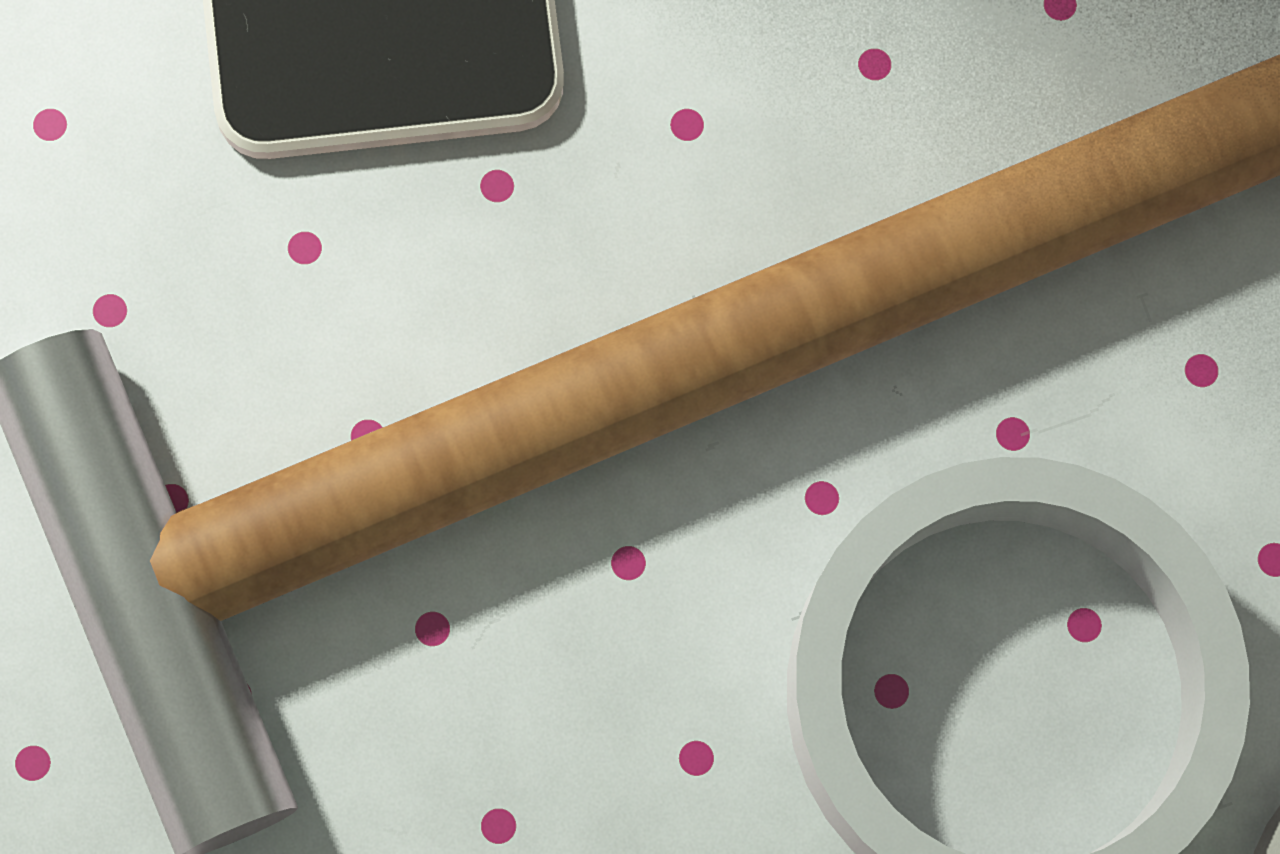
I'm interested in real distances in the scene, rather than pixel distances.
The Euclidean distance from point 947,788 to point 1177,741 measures 51 millimeters.
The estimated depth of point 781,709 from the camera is 685 millimeters.
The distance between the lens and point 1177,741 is 686 millimeters.
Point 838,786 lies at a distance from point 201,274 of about 179 millimeters.
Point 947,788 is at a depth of 683 millimeters.
